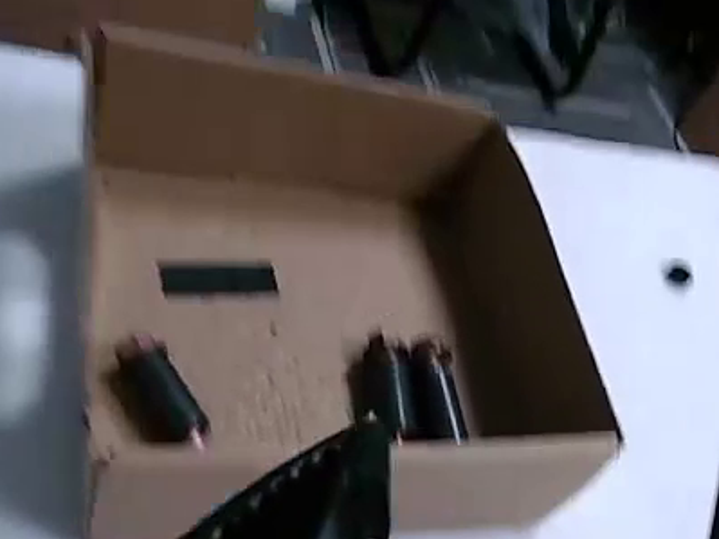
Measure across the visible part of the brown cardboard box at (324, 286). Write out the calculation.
True size: about 20.1 cm
Endpoints: (91, 286), (564, 286)
Apparent size = 564 - 91 = 473 px
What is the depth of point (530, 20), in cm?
203.4
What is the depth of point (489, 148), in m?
0.411
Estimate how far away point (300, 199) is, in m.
0.408
